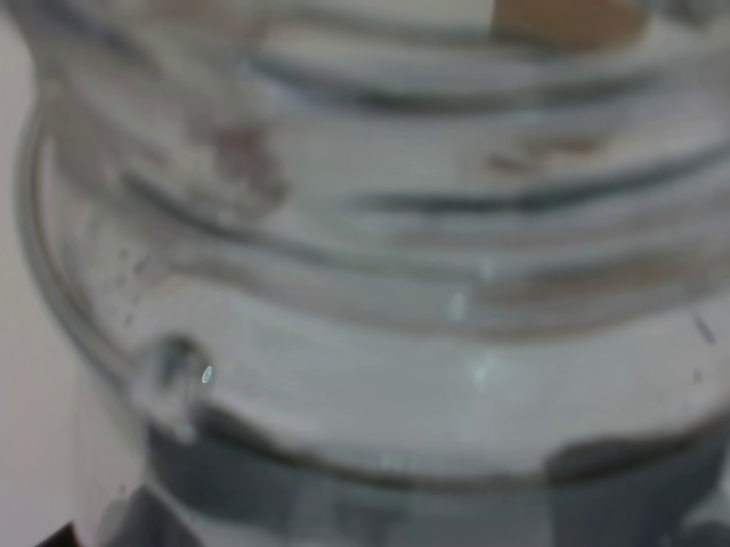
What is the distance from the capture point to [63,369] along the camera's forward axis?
8.30 inches

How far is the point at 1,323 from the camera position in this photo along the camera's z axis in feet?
0.723

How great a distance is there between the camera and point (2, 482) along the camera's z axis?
188 millimetres

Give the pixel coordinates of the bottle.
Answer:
(366,286)

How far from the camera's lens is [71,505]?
18.4 centimetres

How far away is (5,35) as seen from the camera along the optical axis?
311mm

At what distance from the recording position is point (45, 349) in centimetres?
21.5

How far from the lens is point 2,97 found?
0.950 ft
